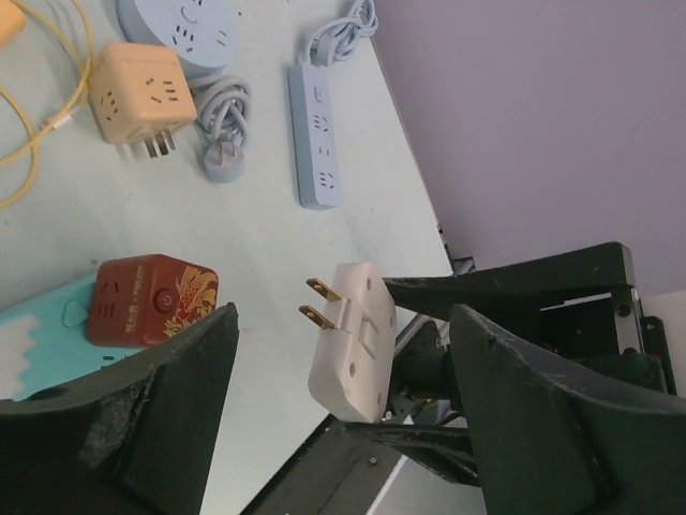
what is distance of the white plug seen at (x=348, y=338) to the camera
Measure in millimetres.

167 mm.

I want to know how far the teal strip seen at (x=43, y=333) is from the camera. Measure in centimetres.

24.4 cm.

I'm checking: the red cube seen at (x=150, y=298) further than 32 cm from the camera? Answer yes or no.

No.

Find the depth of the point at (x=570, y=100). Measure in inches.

24.1 in.

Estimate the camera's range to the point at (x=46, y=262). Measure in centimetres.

28.8 cm.

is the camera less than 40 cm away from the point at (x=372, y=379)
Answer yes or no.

Yes.

